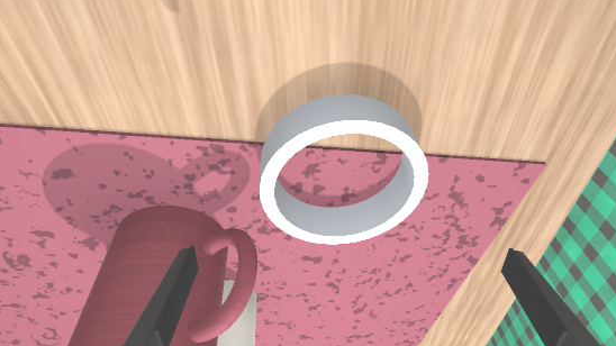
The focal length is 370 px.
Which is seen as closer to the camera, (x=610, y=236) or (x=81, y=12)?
(x=81, y=12)

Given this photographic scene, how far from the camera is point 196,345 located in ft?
0.59

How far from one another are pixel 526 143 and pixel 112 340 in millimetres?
244

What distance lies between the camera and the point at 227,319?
17.3 cm

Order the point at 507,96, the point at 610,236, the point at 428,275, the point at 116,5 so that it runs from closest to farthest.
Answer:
1. the point at 116,5
2. the point at 507,96
3. the point at 428,275
4. the point at 610,236

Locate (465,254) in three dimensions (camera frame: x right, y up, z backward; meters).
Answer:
(0.126, -0.065, -0.288)

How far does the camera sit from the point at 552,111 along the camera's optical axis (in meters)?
0.20

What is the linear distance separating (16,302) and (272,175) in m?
0.24

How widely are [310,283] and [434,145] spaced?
152 mm

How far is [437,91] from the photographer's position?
191 millimetres

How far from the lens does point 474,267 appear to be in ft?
1.01

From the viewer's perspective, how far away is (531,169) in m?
0.23

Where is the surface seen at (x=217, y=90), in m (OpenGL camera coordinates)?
(-0.044, 0.041, -0.182)

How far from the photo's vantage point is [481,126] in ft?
0.68

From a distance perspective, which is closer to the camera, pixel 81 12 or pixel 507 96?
pixel 81 12

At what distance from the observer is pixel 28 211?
0.22 meters

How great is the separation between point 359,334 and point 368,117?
26.9 cm
